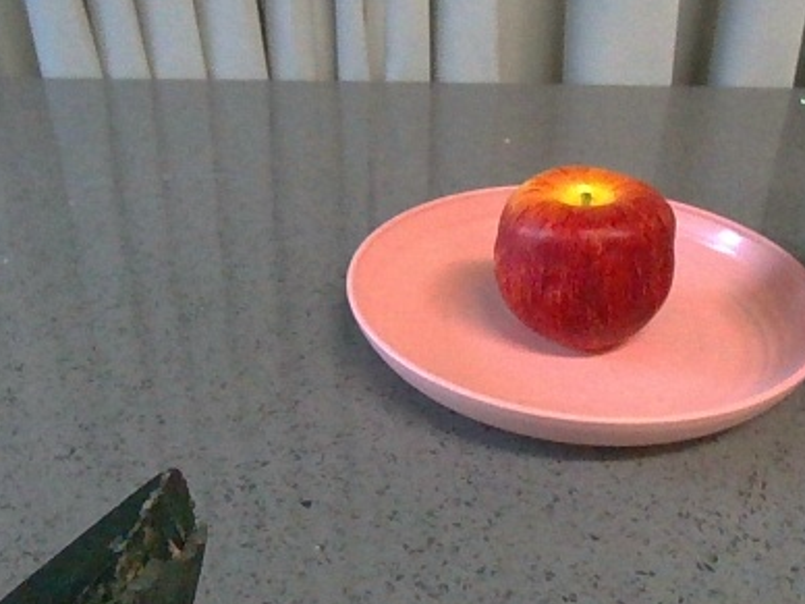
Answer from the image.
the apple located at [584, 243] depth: 302 millimetres.
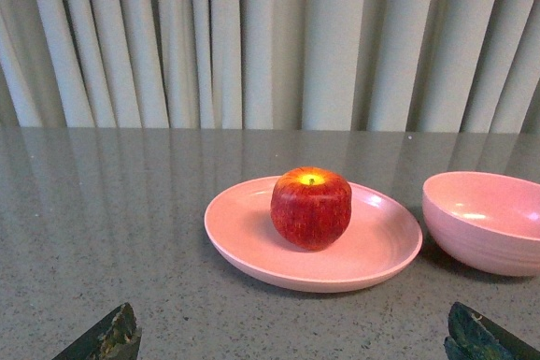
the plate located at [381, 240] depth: 348 millimetres.
